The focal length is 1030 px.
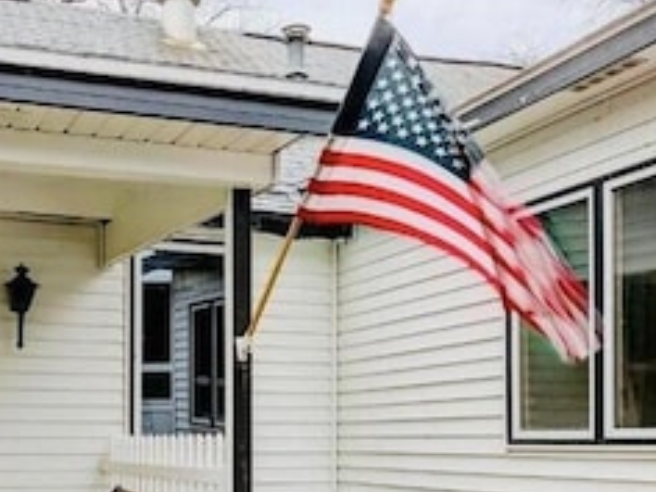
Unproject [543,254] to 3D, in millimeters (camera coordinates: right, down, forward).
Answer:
(787, 40, 4061)

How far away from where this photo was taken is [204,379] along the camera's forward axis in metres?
8.21

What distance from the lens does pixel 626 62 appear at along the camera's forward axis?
5347mm

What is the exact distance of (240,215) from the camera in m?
4.77

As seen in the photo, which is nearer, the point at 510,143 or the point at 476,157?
the point at 476,157

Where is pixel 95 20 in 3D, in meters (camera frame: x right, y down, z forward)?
(-2.07, -2.00, 9.12)

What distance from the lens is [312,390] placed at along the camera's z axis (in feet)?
26.5

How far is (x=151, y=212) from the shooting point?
5.78 m

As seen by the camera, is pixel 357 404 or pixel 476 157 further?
pixel 357 404

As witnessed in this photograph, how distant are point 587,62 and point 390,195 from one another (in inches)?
78.2

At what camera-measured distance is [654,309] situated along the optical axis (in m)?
5.52

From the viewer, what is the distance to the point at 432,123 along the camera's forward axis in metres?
4.02

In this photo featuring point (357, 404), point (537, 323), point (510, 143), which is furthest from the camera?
point (357, 404)

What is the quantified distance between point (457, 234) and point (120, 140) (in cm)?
147

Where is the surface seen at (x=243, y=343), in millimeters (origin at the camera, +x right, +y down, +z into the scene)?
(-375, 426, 4493)

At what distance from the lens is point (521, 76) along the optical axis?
19.6 feet

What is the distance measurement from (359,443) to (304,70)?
11.7ft

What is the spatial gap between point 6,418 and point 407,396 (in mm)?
2791

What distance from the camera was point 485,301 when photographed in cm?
659

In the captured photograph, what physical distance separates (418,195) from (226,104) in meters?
0.89

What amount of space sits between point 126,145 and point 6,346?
2563 mm

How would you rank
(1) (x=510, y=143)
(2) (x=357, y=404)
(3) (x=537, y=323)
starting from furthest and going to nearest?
(2) (x=357, y=404), (1) (x=510, y=143), (3) (x=537, y=323)

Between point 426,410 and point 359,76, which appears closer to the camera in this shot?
point 359,76
